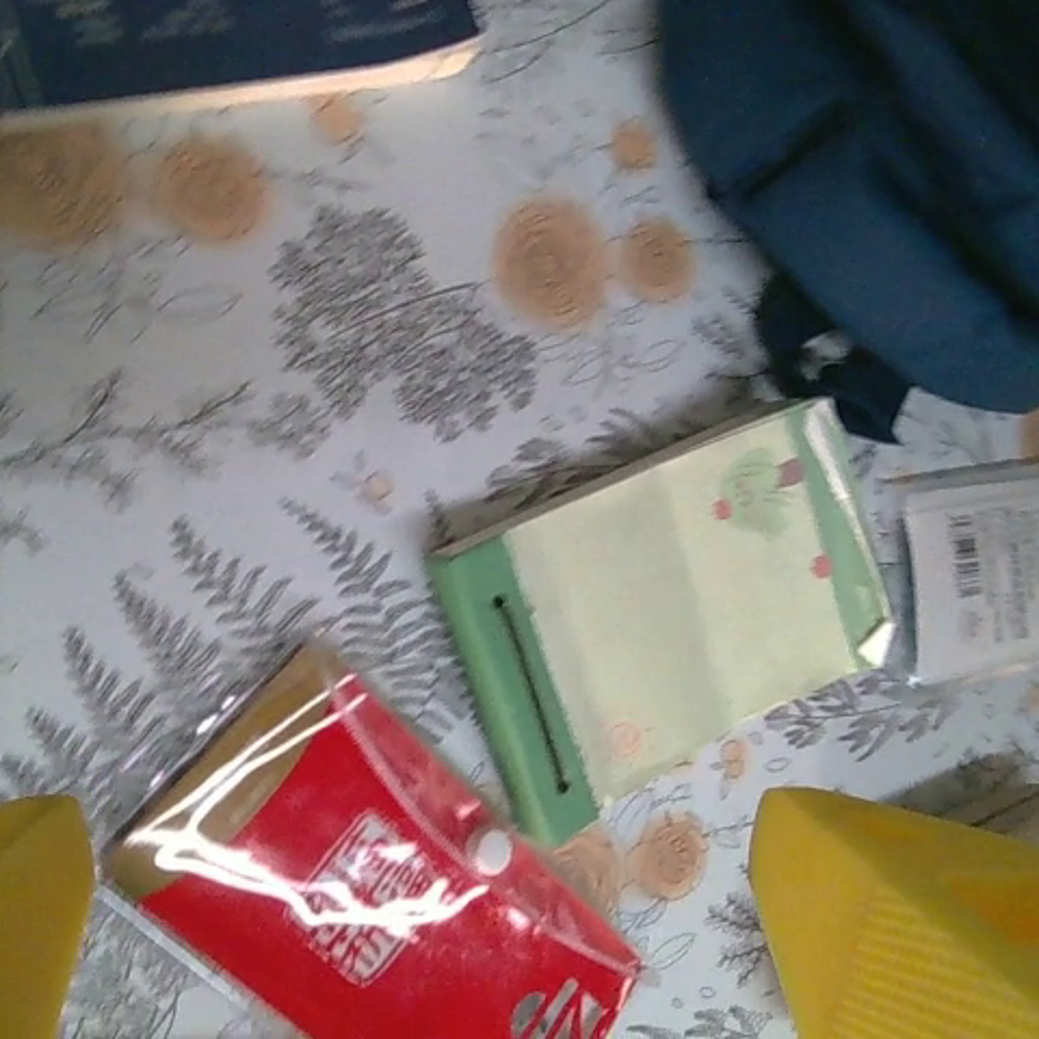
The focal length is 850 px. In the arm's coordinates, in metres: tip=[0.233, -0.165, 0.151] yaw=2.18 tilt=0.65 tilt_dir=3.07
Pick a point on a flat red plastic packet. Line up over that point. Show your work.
Flat red plastic packet: pixel (356, 888)
Spot straight below the gripper: (191, 675)
Offset right in the image ~ 0.042 m
Offset up in the image ~ -0.060 m
Image right, in the arm's axes = (cos(yaw), sin(yaw)) = (cos(2.18), sin(2.18)) = (-0.572, 0.820)
Image up, in the arm's axes = (-sin(yaw), cos(yaw)) = (-0.820, -0.572)
Move = offset right * image right + offset up * image up = 0.042 * (-0.572, 0.820) + (-0.060) * (-0.820, -0.572) = (0.025, 0.069) m
New position = tip + move = (0.233, -0.165) + (0.025, 0.069) = (0.258, -0.096) m
Length of the move = sqrt(0.025**2 + 0.069**2) = 0.073 m
Already lined up (within 0.02 m)? 0.073 >= 0.02, so no
